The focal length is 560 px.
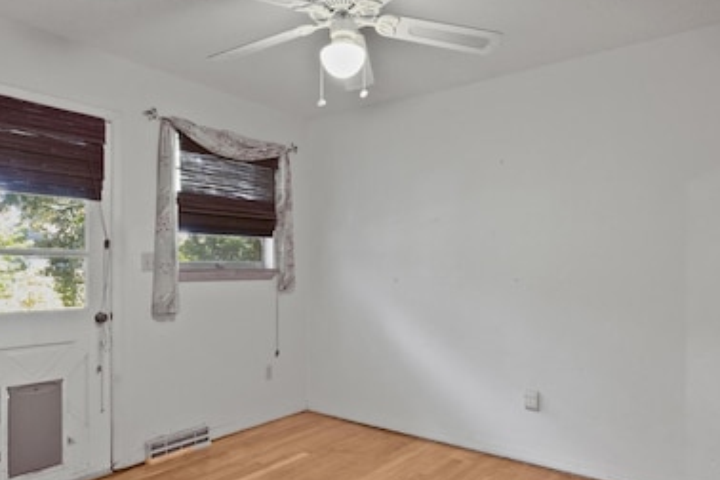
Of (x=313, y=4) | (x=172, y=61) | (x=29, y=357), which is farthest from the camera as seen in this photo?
(x=172, y=61)

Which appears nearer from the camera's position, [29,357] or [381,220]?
[29,357]

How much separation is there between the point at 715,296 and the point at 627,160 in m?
0.87

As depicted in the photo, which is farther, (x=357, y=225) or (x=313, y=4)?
(x=357, y=225)

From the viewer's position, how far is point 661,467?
126 inches

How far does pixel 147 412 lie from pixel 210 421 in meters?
0.55

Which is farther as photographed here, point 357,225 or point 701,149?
point 357,225

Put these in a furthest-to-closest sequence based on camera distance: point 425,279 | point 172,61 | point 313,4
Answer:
point 425,279, point 172,61, point 313,4

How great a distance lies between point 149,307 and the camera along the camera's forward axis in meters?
3.60

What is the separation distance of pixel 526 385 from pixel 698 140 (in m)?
1.73

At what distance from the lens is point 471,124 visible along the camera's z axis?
3.99m

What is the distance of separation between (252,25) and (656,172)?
2.38 m

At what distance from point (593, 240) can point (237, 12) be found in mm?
2414

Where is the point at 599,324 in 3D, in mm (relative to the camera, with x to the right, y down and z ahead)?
(1417, 510, 3435)

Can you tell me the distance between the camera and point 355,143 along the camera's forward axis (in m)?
4.62

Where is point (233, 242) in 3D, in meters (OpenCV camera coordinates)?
(-1.00, 0.02, 4.34)

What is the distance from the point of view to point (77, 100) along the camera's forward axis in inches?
127

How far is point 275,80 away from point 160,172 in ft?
3.28

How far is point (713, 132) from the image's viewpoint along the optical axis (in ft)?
10.2

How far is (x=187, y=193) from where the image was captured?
389 cm

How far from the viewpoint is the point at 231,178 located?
14.0 feet

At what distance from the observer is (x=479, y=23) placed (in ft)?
9.90

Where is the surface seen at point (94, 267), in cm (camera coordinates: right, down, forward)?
(-160, 17, 328)
